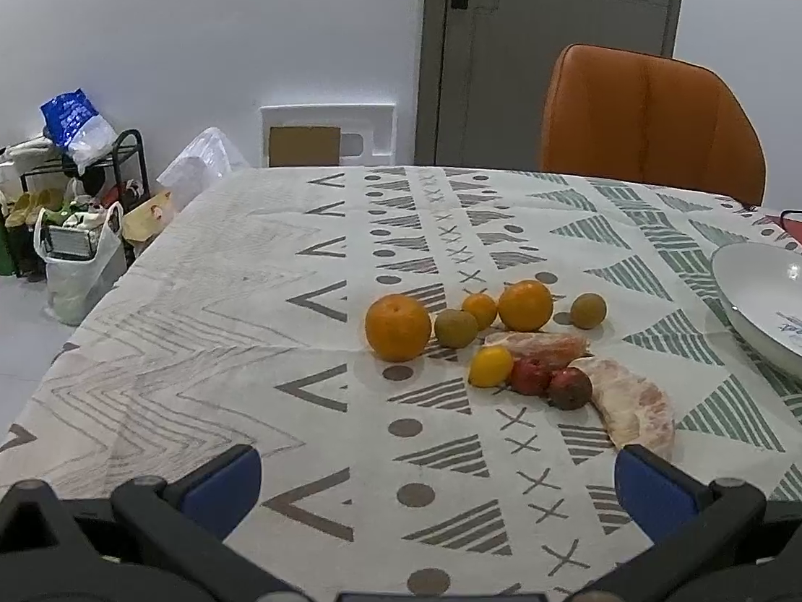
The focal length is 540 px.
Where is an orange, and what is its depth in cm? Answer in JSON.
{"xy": [399, 326], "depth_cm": 31.9}
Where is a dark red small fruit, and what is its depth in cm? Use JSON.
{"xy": [527, 375], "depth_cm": 31.0}
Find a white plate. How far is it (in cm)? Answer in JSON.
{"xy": [800, 313], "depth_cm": 41.4}
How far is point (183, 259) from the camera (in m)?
0.42
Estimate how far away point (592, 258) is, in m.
0.46
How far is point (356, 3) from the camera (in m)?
1.48
